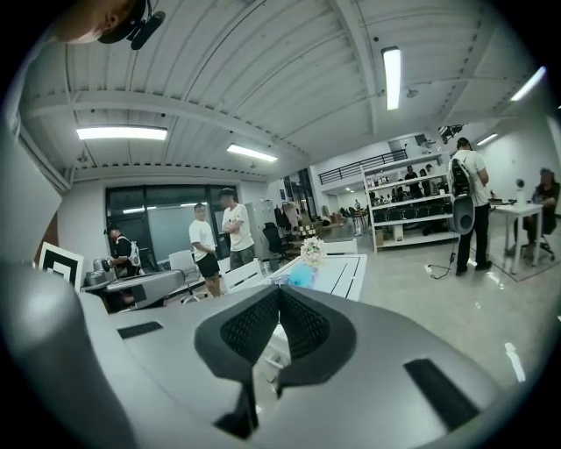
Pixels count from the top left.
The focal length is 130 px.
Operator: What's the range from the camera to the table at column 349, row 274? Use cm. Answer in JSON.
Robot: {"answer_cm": 67.3}
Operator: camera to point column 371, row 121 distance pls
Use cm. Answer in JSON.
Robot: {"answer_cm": 206.8}
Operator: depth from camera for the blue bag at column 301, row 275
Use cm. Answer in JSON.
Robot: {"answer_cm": 59.0}
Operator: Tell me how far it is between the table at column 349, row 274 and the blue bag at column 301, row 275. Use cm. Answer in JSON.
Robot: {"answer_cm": 30.6}
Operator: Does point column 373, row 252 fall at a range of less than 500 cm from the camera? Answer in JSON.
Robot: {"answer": true}
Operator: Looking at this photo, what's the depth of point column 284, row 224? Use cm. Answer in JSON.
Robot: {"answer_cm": 468.4}
